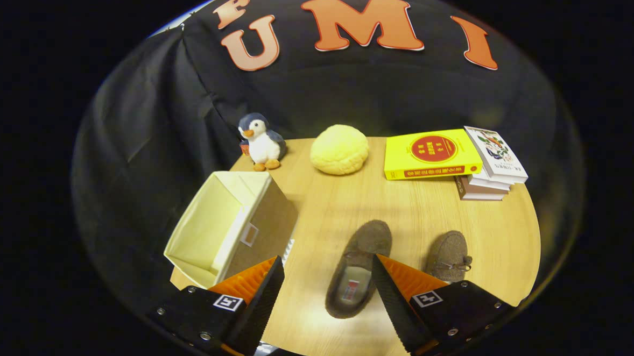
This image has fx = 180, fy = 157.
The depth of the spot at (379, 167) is 20in.
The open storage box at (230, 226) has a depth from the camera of 18in.
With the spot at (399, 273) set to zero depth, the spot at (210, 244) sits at 11in.
